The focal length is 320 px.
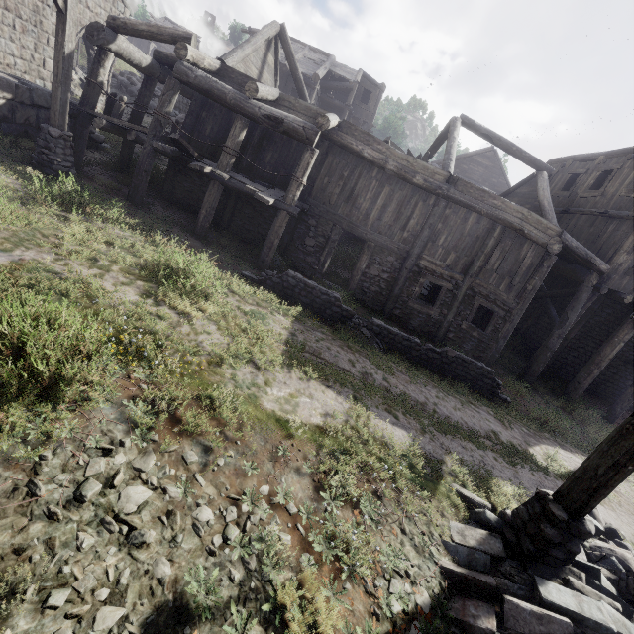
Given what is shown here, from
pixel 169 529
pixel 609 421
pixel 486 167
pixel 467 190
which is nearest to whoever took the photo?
pixel 169 529

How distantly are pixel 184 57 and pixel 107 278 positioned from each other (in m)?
7.40

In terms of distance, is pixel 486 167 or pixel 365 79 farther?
pixel 486 167

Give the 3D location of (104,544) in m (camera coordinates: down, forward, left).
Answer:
(1.99, 2.78, 1.86)

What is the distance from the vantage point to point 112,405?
394 centimetres

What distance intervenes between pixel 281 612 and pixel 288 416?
2.51m

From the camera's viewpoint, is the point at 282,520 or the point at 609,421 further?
the point at 609,421

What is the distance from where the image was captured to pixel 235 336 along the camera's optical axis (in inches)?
253

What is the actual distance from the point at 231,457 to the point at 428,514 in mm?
3167

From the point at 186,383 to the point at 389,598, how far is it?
3.69 meters

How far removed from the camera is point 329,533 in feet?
12.4

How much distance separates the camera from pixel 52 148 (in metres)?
8.84

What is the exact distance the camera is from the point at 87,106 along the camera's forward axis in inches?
386

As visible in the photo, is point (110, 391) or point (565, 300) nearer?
point (110, 391)

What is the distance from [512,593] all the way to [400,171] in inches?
455

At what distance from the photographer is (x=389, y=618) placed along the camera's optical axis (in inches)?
132

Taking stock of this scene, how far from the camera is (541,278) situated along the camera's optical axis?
1224 cm

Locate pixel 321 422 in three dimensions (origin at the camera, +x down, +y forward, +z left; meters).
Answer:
(1.79, 5.37, -0.08)

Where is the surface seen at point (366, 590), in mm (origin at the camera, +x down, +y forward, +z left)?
(2989, 3459, -535)

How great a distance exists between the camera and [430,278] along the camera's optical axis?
497 inches

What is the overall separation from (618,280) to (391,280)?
354 inches

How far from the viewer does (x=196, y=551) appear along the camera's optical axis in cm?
306

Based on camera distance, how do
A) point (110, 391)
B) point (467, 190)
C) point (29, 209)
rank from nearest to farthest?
1. point (110, 391)
2. point (29, 209)
3. point (467, 190)
